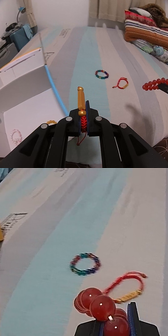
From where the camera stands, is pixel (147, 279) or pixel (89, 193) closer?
Pixel (147, 279) sits closer.

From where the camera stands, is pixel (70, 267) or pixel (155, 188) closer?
Pixel (70, 267) sits closer.

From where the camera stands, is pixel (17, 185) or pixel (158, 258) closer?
Pixel (158, 258) sits closer.

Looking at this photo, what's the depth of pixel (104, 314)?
9.9 cm, roughly.

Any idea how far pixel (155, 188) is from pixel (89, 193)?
23.4 cm or so.

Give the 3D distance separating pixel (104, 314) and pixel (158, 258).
~28.9 cm

